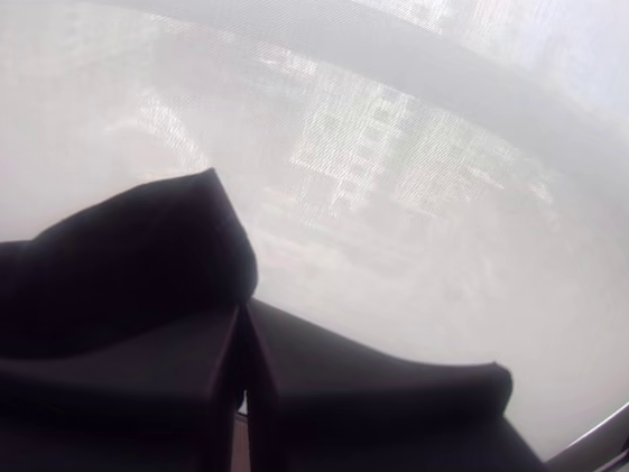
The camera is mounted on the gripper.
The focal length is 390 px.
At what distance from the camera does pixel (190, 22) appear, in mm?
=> 307
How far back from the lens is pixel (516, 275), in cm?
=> 36.6
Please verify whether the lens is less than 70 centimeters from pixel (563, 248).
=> Yes.
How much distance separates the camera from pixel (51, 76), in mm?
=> 327
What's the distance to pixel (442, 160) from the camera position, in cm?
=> 34.3
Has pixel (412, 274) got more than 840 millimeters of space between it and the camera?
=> No.
